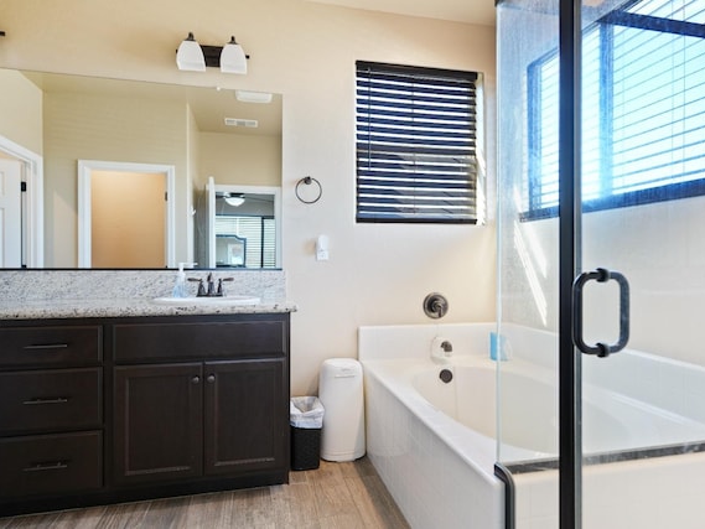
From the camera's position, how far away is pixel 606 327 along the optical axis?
4.03 feet

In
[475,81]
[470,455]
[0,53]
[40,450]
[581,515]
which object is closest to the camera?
[581,515]

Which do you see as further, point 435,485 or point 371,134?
point 371,134

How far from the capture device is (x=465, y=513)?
1.41 metres

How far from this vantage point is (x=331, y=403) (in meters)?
2.42

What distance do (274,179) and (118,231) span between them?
0.89 m

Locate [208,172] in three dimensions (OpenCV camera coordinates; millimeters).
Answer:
(-815, -521, 2523)

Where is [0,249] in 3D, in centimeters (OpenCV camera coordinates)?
(-180, -8, 228)

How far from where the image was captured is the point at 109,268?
2383 millimetres

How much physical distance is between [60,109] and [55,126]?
97 mm

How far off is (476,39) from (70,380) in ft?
9.82

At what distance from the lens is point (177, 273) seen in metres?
2.45

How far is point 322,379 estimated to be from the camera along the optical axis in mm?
2470

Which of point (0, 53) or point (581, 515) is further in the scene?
point (0, 53)

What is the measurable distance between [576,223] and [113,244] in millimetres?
2229

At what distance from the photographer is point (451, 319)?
2866mm

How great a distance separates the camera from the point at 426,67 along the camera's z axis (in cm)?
284

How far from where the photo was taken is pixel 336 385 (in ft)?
7.95

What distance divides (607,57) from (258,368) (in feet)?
5.78

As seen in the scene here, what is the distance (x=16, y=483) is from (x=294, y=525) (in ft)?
3.79

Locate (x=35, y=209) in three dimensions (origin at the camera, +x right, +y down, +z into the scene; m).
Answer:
(-1.65, -0.28, 2.31)

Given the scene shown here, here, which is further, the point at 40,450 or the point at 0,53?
the point at 0,53

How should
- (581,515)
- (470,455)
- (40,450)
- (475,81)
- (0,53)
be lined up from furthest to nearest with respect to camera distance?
(475,81) → (0,53) → (40,450) → (470,455) → (581,515)
